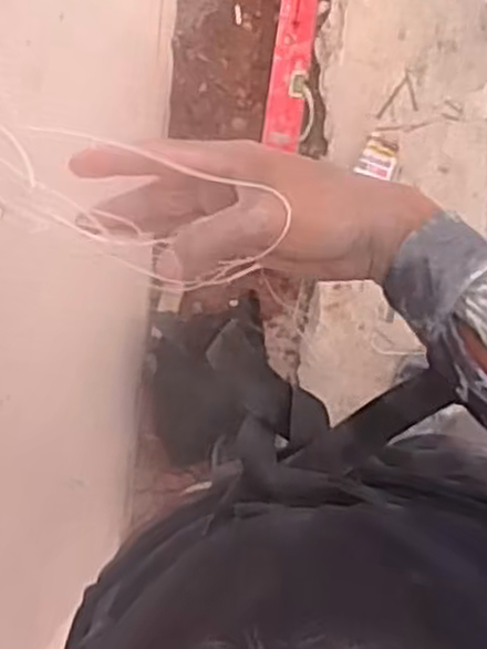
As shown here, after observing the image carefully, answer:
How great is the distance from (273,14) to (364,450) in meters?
1.140

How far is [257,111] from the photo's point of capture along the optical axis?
142.8 centimetres

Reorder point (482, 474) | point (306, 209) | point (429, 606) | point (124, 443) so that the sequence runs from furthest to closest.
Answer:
1. point (124, 443)
2. point (482, 474)
3. point (306, 209)
4. point (429, 606)

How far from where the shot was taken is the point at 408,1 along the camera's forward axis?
4.473ft

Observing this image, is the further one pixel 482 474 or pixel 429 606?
pixel 482 474

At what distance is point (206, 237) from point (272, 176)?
0.140 feet

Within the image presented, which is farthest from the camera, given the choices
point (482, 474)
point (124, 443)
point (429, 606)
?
point (124, 443)

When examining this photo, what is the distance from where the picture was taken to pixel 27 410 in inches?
36.57

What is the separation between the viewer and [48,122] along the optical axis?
35.03 inches

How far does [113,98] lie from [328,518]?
85.1cm

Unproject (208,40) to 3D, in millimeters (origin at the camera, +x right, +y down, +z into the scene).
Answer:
(-59, -477, 1437)

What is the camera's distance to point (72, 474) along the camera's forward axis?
3.535 ft

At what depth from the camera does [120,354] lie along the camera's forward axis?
4.153 feet

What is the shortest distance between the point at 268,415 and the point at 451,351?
0.320 feet

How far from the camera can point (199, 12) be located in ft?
4.695

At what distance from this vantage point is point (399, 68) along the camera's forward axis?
1365 mm

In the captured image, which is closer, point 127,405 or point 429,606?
point 429,606

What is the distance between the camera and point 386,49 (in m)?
1.368

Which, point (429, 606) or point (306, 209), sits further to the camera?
point (306, 209)

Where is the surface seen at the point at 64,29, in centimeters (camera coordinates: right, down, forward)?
(-19.2, -31.7, 92.0)

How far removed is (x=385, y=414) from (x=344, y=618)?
0.144 meters

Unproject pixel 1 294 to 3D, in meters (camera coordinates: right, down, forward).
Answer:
(-0.231, -0.030, 0.832)

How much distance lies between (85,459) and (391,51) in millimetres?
788
